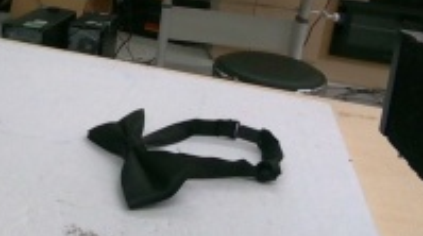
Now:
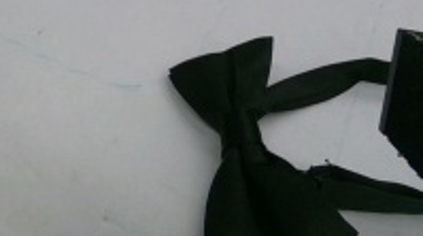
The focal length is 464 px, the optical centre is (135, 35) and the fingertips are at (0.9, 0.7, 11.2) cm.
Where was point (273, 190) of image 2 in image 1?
[153, 158]
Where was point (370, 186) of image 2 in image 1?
[200, 159]
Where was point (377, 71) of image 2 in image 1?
[201, 127]
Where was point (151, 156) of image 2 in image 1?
[84, 167]
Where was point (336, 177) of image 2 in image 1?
[183, 158]
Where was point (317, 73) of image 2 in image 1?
[169, 128]
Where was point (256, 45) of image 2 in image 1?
[135, 114]
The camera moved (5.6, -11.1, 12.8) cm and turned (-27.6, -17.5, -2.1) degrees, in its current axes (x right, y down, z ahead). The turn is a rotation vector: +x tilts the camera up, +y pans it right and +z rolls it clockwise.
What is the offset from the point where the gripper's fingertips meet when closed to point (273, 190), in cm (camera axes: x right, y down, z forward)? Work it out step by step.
Match in image 1: (153, 158)
Lens distortion: small
With the camera's turn undone = (153, 158) rotated by (27.6, 17.5, 2.1) degrees = (303, -68)
Shift in y = -68 - 190 = -258 px
Pixels from centre = -68 - 35 = -103 px
Depth = (focal length * move down - pixels from centre * move ahead) / shift = (464 * (-11.1) - (-103) * 12.8) / (-258) = (-5150.4 - (-1318.4)) / (-258) = -3832 / (-258) = 14.9 cm
Right of the camera = (x - centre x) * depth / focal length = (273 - 135) * 14.9 / 464 = 4.4 cm
Down from the camera = (y - centre y) * depth / focal length = (190 - 35) * 14.9 / 464 = 5.0 cm
Offset = (right, down, depth) - fingertips = (4.4, 5.0, 14.9) - (0.9, 0.7, 11.2) = (3.5, 4.3, 3.7) cm
Between the fingers? no
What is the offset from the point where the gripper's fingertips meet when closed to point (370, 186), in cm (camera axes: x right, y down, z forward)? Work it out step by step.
Match in image 1: (200, 159)
Lens distortion: small
With the camera's turn undone = (200, 159) rotated by (27.6, 17.5, 2.1) degrees = (356, -65)
Shift in y = -65 - 186 = -251 px
Pixels from centre = -65 - 35 = -100 px
Depth = (focal length * move down - pixels from centre * move ahead) / shift = (464 * (-11.1) - (-100) * 12.8) / (-251) = (-5150.4 - (-1280)) / (-251) = -3870.4 / (-251) = 15.4 cm
Right of the camera = (x - centre x) * depth / focal length = (370 - 135) * 15.4 / 464 = 7.8 cm
Down from the camera = (y - centre y) * depth / focal length = (186 - 35) * 15.4 / 464 = 5.0 cm
Offset = (right, down, depth) - fingertips = (7.8, 5.0, 15.4) - (0.9, 0.7, 11.2) = (6.9, 4.3, 4.2) cm
Between the fingers? no
